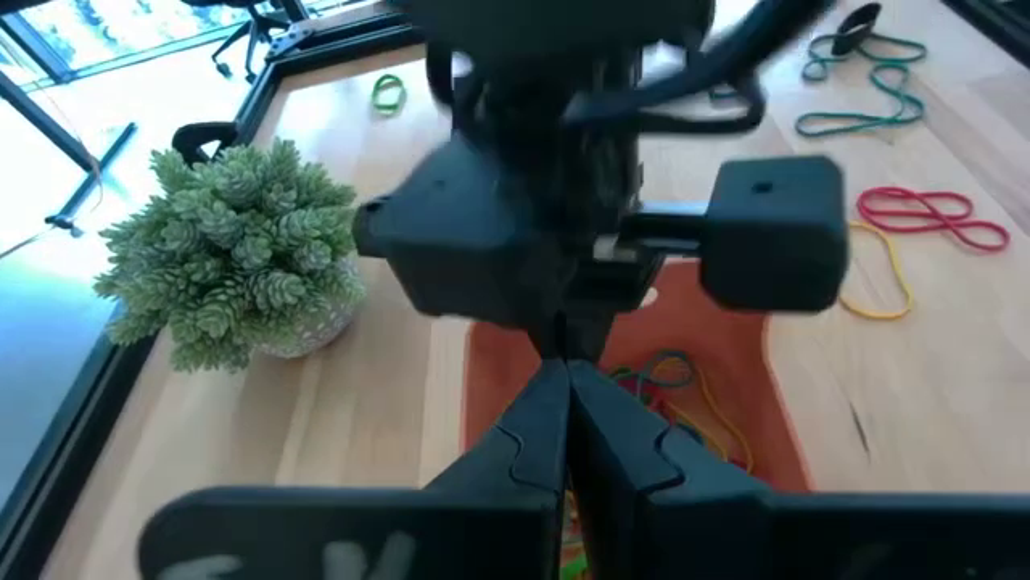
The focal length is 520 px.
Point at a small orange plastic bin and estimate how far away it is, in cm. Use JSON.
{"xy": [681, 323], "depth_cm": 28.1}
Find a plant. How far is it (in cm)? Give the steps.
Position in the image: (227, 273)
Edges: (217, 157), (236, 367)
Size in the image = sqrt((236 - 217)**2 + (367 - 157)**2) = 211 px
Real size ~ 12.5 cm
Depth = focal length * real size / size in the image = 520 * 12.5 / 211 = 30.8 cm
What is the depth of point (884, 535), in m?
0.034
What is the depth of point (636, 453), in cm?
6.8
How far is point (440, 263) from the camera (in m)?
0.137
